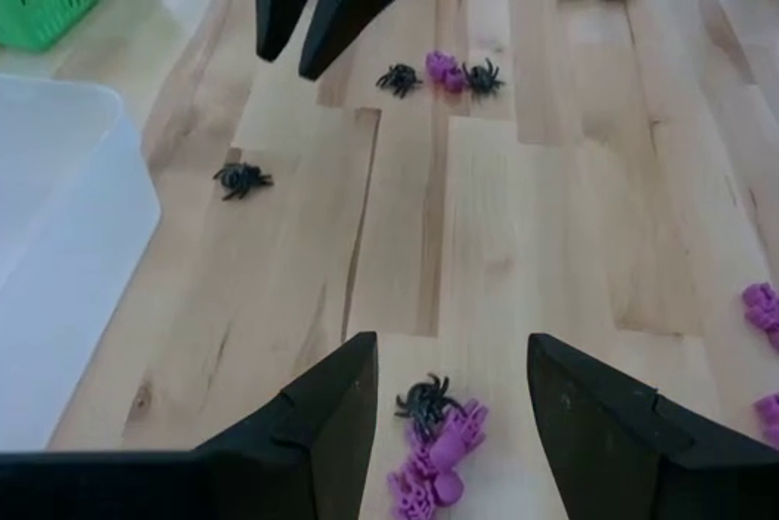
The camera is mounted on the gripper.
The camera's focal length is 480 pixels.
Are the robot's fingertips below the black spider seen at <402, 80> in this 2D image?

yes

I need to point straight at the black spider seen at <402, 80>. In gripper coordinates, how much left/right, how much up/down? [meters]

0.017 meters left, then 0.066 meters up

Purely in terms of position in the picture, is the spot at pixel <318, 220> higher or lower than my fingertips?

higher

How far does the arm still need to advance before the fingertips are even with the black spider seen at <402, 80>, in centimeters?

24.9 centimeters

